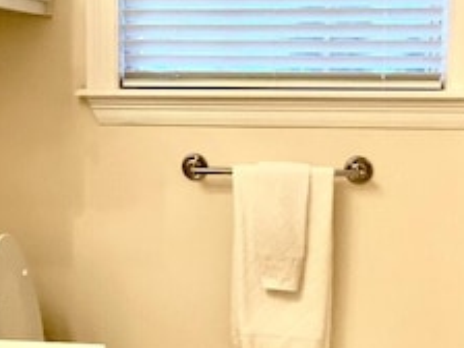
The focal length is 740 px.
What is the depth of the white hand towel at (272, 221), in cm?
186.3
